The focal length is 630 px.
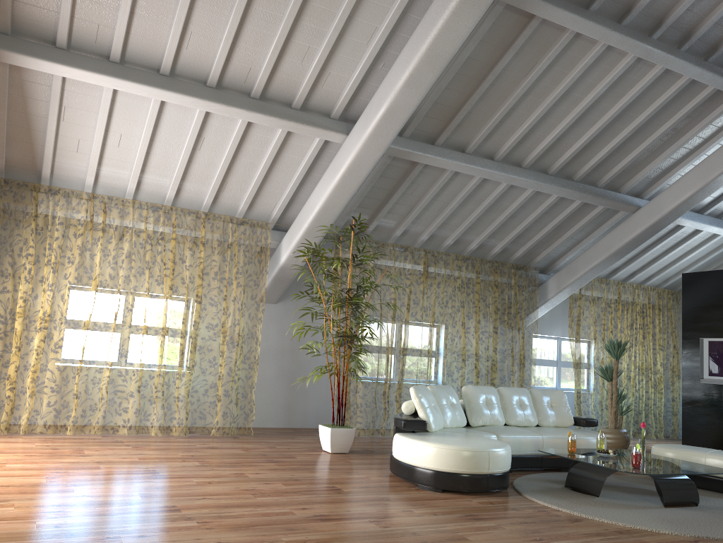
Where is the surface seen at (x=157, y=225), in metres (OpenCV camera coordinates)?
(-4.41, -0.99, 13.55)

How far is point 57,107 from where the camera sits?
5.84 meters

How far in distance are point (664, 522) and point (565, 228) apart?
5.29m

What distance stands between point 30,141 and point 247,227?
23.8ft

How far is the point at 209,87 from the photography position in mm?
5884

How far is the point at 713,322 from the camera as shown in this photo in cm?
893

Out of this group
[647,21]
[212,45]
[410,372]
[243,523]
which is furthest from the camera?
[410,372]

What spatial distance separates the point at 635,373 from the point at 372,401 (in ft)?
28.4

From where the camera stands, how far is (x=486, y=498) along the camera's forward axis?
4861mm

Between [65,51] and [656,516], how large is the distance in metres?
5.96

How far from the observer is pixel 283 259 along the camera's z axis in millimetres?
7666

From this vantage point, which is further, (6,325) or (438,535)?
(6,325)

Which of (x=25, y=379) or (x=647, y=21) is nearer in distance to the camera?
(x=647, y=21)

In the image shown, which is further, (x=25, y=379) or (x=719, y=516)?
(x=25, y=379)

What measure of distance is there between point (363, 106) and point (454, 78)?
0.96 metres

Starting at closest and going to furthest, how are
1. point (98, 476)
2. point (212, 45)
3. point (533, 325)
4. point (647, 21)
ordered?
point (98, 476) < point (212, 45) < point (647, 21) < point (533, 325)

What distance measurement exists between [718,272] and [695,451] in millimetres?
3971

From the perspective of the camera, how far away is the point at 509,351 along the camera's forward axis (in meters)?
14.3

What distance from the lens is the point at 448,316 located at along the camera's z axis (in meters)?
13.4

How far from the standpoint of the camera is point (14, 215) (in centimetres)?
1406

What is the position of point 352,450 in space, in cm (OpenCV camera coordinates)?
(-10, 196, 687)

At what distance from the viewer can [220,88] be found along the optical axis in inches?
236

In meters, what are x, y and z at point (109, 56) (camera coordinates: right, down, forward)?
(-2.22, -1.90, 5.53)
